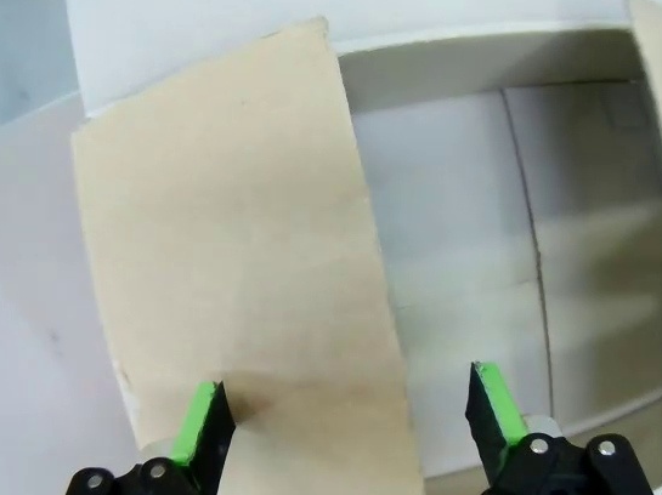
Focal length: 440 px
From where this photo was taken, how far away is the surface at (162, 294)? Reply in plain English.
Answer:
6.2 inches or so.
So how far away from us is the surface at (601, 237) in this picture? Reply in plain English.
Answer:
The depth is 10.6 inches.
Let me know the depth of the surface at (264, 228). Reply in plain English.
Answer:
About 5.6 inches from the camera.
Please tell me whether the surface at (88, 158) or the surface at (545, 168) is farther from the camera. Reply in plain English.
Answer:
The surface at (545, 168) sits farther back.
